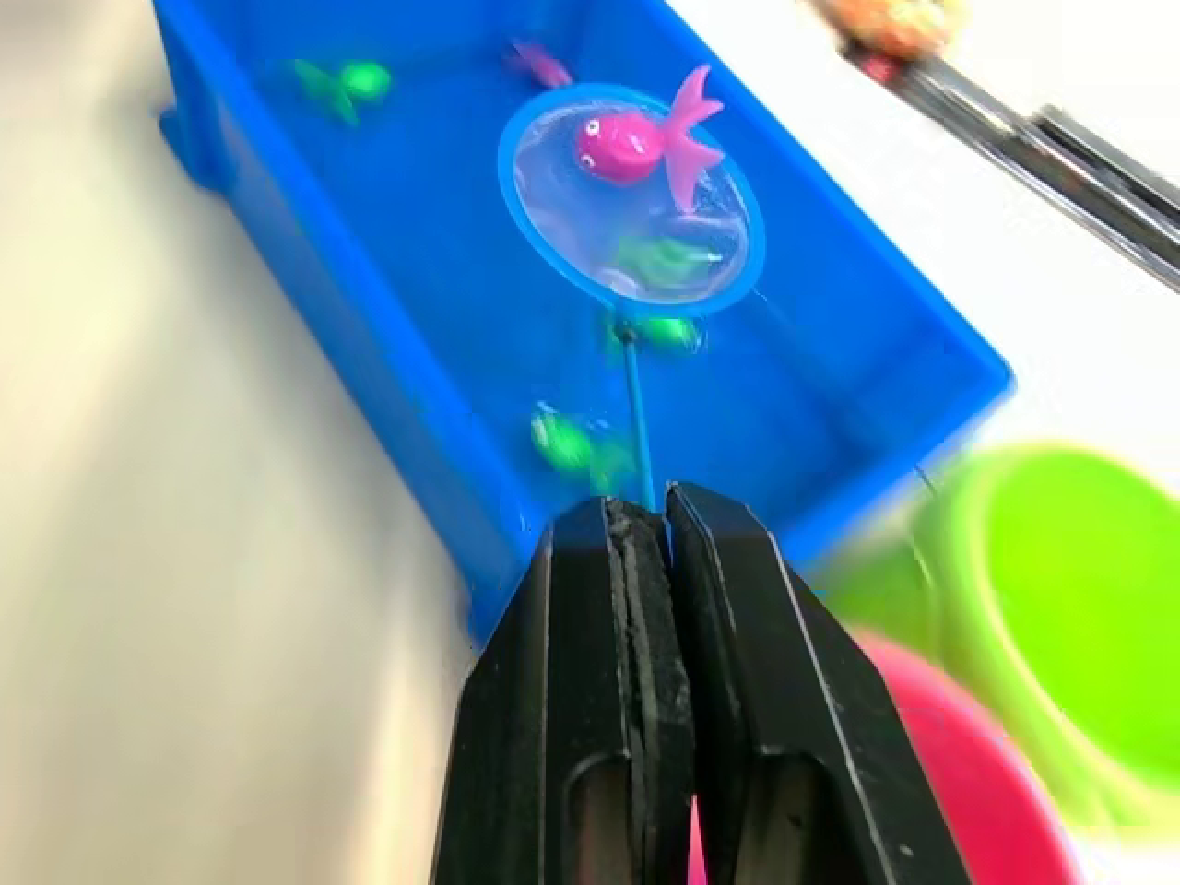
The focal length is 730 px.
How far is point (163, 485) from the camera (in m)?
0.215
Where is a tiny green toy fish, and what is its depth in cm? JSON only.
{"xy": [666, 262], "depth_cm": 19.1}
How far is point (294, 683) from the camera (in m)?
0.198
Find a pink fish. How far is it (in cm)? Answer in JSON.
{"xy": [624, 146], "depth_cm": 19.6}
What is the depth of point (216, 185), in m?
0.261
